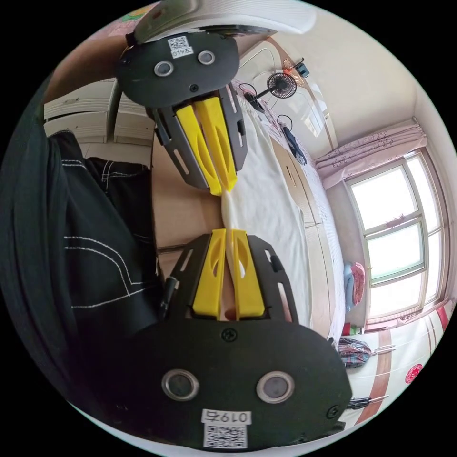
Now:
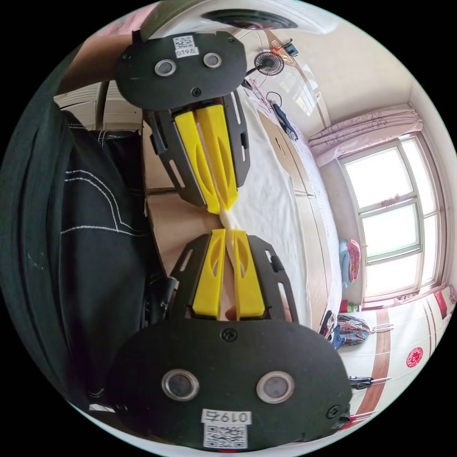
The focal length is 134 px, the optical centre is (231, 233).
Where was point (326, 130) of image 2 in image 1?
[333, 151]
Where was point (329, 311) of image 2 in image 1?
[331, 338]
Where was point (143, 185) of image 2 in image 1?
[152, 238]
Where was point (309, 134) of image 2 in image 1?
[316, 156]
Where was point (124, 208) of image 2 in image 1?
[133, 265]
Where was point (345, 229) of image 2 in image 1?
[350, 251]
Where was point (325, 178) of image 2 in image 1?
[332, 201]
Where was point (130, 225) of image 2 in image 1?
[141, 283]
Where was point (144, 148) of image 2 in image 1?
[153, 193]
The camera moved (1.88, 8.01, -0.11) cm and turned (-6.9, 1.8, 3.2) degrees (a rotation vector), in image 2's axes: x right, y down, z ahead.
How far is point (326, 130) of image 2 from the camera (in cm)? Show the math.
In image 1: (333, 151)
Lens distortion: too large to triangulate
Depth by eye ~ 201.9 cm
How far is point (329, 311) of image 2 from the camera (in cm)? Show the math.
In image 1: (331, 338)
Lens distortion: too large to triangulate
Depth by eye ~ 93.4 cm
